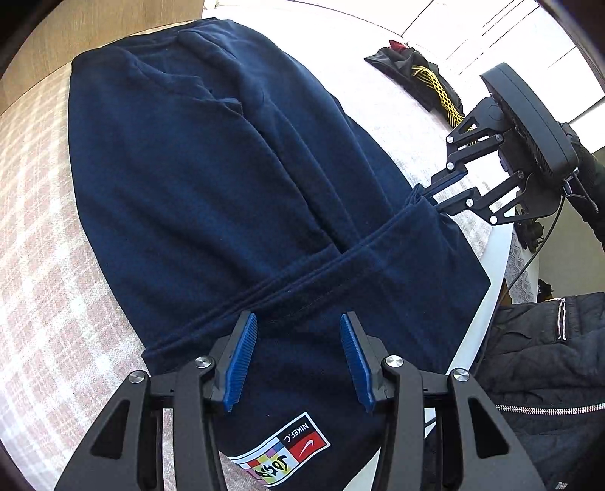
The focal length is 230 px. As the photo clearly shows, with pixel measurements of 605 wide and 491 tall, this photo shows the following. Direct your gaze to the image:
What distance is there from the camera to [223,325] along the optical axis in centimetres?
13.0

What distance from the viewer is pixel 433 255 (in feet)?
0.621

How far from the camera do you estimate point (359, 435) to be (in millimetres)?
131

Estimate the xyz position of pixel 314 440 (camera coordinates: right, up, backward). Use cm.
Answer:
(1.1, -12.8, -12.2)

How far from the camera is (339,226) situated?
172 mm

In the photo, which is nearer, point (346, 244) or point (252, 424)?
point (252, 424)

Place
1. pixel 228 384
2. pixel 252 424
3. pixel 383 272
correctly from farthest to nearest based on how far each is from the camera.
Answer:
pixel 383 272, pixel 252 424, pixel 228 384

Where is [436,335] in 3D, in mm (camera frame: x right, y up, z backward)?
(126, -75, -178)

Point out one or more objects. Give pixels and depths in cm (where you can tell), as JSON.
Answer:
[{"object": "navy garment", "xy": [197, 181], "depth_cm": 14.5}, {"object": "pink-and-white checked cloth", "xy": [42, 234]}]

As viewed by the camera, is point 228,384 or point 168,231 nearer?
point 228,384

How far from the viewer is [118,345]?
0.104 m

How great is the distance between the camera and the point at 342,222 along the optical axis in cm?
17.3

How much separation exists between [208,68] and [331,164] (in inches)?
6.76

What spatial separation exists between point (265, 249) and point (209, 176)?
6.5 cm

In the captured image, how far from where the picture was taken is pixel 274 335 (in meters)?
0.141

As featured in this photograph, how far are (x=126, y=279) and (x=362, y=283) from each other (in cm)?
16.2

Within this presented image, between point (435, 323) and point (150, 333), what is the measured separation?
22.6cm

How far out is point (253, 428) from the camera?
11.6 centimetres
